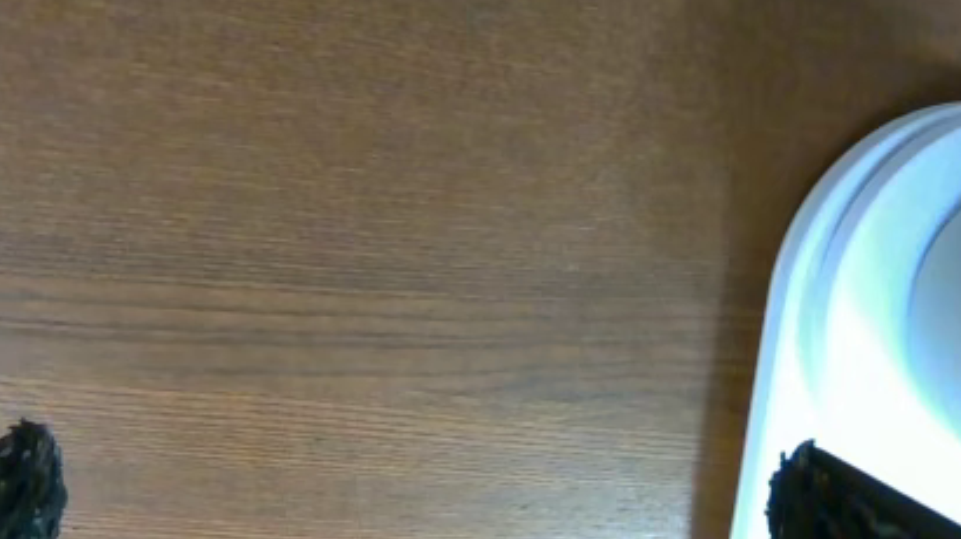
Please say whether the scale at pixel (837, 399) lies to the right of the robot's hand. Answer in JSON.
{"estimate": true}
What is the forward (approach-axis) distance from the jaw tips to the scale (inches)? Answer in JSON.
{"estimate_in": 5.1}
